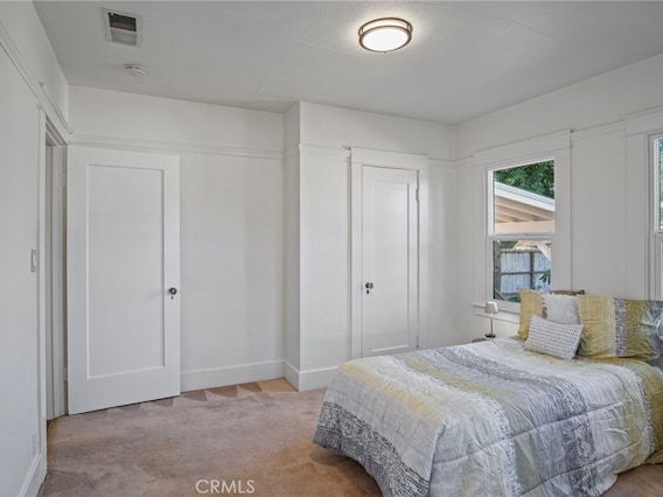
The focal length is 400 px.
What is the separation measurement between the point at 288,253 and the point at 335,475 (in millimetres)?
2097

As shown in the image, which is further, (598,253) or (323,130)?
(323,130)

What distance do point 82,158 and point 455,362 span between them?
3.22 meters

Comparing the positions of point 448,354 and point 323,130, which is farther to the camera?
point 323,130

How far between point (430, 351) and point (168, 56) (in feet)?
9.03

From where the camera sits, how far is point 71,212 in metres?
3.12

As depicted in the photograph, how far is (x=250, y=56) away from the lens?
2.76m

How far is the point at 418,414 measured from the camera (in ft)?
6.37

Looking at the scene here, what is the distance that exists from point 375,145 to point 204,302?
227 cm

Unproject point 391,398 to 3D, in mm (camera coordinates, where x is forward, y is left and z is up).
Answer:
(2127, -317, -796)

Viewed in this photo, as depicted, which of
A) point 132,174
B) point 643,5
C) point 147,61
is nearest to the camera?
point 643,5

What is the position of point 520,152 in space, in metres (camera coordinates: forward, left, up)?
(3.74, -1.74, 0.89)

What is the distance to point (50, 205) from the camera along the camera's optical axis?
3077mm

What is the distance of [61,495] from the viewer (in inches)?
83.5

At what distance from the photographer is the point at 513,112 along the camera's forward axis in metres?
3.81

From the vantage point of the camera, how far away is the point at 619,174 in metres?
3.05

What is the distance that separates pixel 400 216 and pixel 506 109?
1410 mm

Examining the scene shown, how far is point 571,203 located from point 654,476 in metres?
1.97

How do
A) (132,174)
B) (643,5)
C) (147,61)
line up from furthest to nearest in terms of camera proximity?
(132,174) → (147,61) → (643,5)

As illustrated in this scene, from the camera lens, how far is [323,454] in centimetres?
255

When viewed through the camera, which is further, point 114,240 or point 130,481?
point 114,240

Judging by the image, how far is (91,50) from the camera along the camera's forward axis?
2.63 m

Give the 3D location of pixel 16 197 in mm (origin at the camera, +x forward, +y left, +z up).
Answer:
(1856, 1502, 242)
